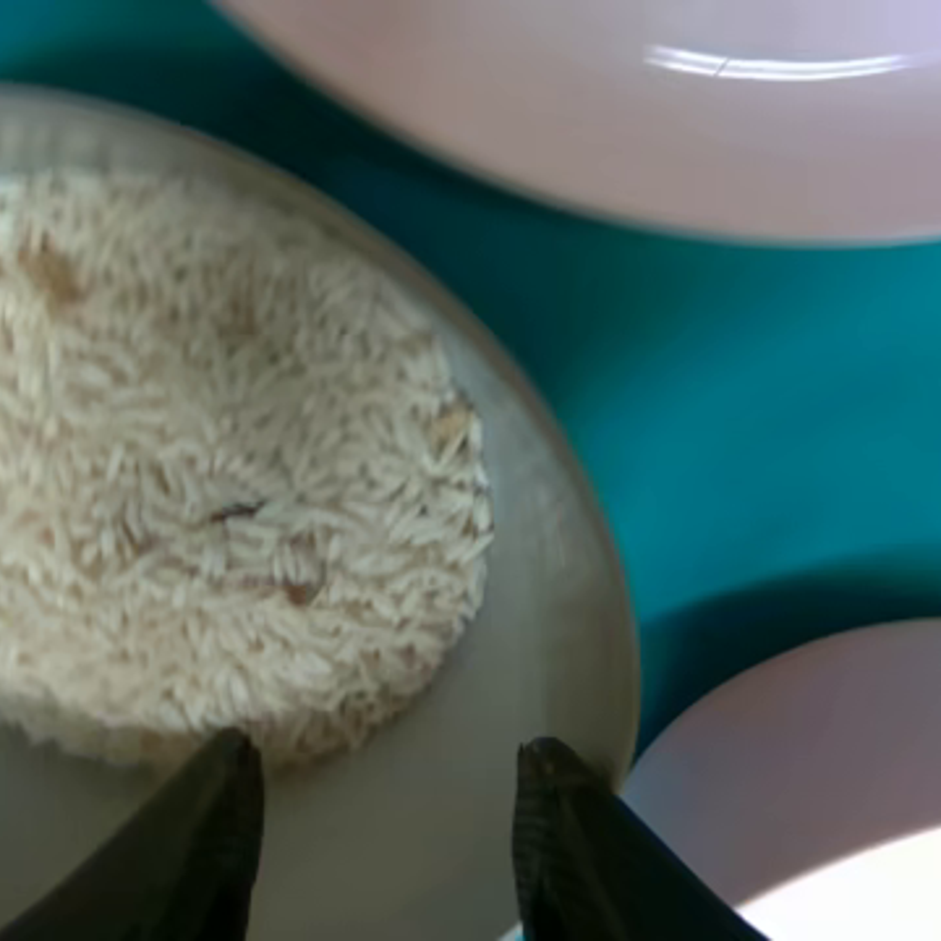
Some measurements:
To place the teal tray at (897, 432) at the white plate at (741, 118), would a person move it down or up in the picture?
up
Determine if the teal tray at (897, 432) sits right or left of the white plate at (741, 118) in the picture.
right
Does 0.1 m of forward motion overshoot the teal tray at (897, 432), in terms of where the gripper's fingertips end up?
yes
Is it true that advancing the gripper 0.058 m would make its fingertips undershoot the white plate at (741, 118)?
no
